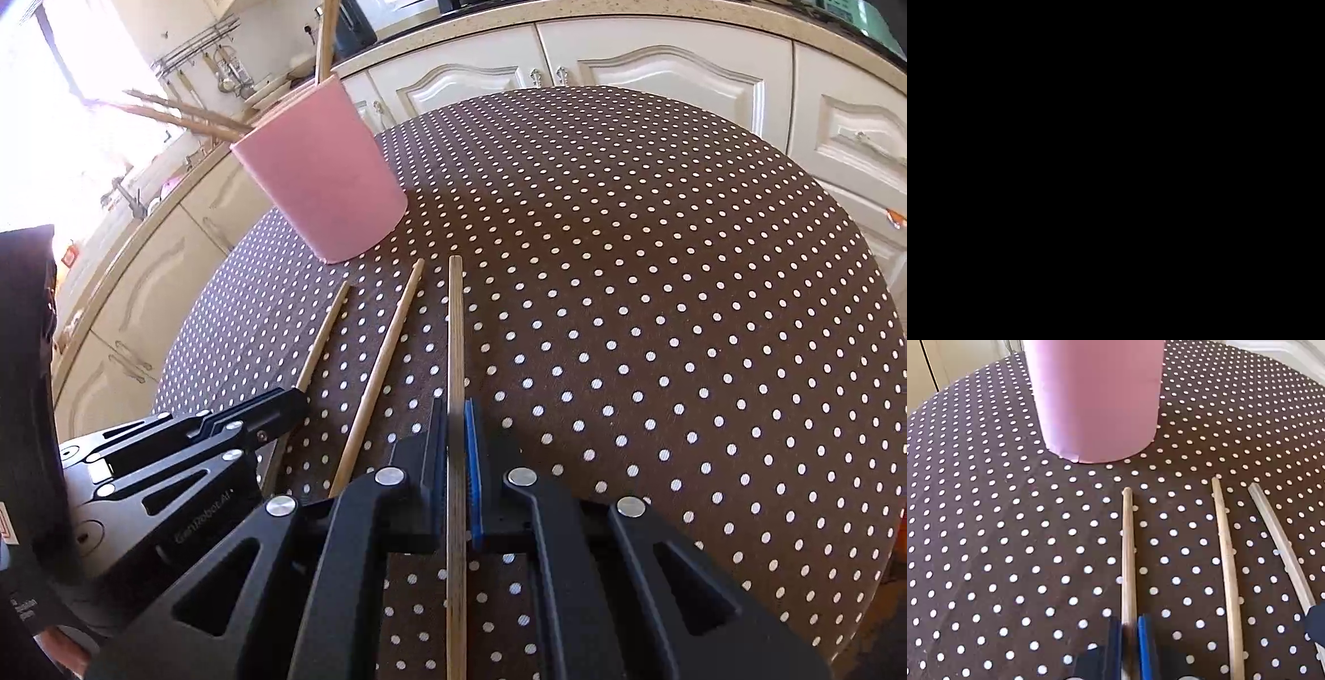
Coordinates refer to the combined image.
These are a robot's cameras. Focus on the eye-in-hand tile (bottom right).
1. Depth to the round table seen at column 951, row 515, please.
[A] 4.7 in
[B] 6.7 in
[B]
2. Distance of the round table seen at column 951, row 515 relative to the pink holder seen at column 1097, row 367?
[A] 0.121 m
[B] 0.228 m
[A]
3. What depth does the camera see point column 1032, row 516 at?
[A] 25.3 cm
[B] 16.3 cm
[B]
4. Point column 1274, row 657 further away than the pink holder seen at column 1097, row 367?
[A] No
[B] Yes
[A]
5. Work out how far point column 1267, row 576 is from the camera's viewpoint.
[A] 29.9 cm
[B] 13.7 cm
[B]
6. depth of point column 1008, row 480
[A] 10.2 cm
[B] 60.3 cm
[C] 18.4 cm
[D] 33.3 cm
[C]
